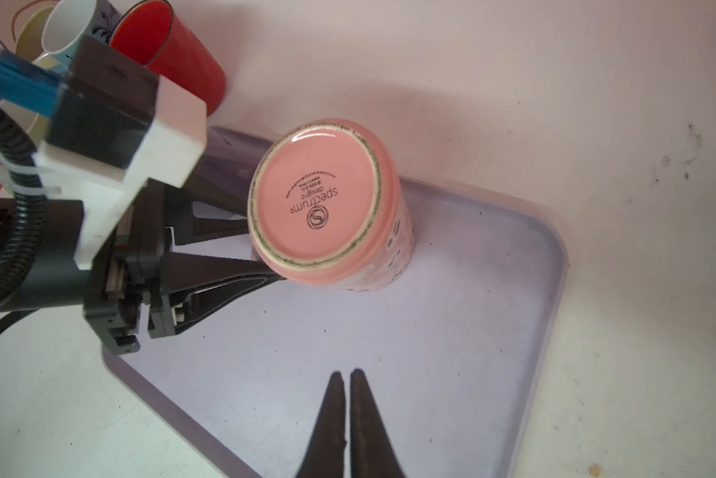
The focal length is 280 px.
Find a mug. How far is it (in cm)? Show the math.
Position in the image: (84, 14)
Endpoints: (42, 47), (110, 3)
Size in pixels = √((110 - 42)² + (47 - 3)²) = 81 px
Actual size ≈ 9.0 cm
Distance = focal length · actual size / size in pixels = 280 · 9.0 / 81 = 31.1 cm
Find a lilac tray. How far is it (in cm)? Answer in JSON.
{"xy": [444, 336], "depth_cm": 21.4}
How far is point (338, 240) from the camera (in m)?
0.138
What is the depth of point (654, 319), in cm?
18.3
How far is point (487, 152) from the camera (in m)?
0.239
